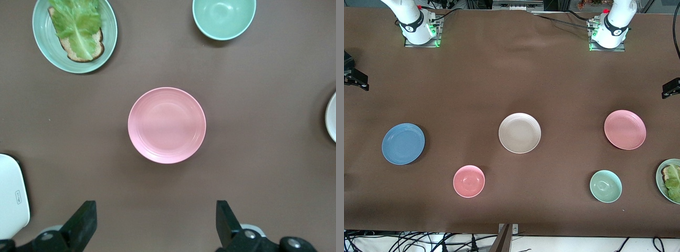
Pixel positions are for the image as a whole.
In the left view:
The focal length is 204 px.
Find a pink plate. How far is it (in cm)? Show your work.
Pixel: (167, 125)
Opposite edges: (127, 125), (206, 125)
Size in pixels = 206 - 127 = 79 px
Real size ≈ 19.8 cm
Distance = focal length × real size / size in pixels = 204 × 19.8 / 79 = 51.1 cm
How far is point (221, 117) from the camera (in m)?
0.531
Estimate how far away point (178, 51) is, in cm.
49.9
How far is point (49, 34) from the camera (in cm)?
49.3
